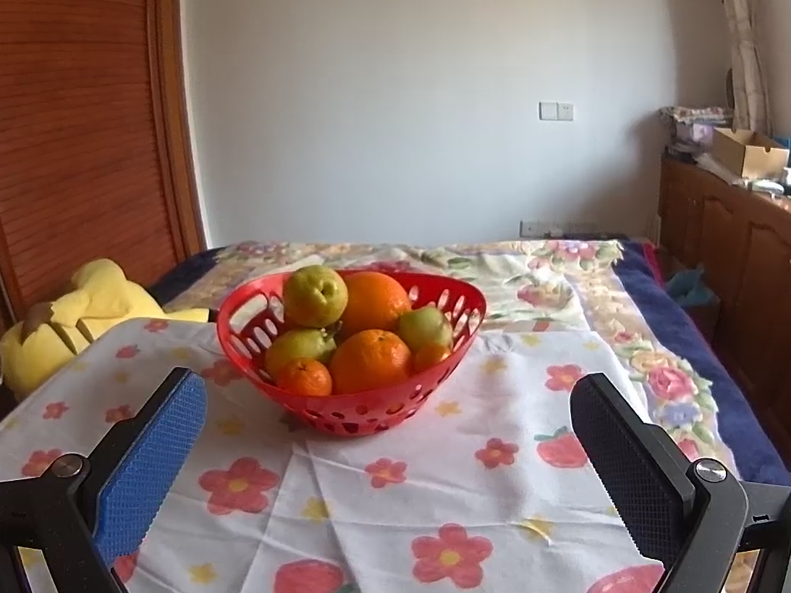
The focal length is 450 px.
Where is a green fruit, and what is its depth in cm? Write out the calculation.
Pixel: (313, 292)
Edge pixels: (283, 296), (347, 296)
Apparent size = 347 - 283 = 64 px
Actual size: about 5.8 cm
Distance from the camera = focal length * actual size / apparent size = 450 * 5.8 / 64 = 40.8 cm
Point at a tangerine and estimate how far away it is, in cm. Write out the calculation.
Pixel: (373, 358)
Edge pixels: (329, 367), (410, 351)
Apparent size = sqrt((410 - 329)^2 + (367 - 351)^2) = 83 px
Actual size: about 7.0 cm
Distance from the camera = focal length * actual size / apparent size = 450 * 7.0 / 83 = 38.0 cm
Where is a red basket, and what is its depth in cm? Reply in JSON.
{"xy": [378, 410], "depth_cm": 31.9}
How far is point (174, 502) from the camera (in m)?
0.287
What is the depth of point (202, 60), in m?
2.149
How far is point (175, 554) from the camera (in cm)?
23.9
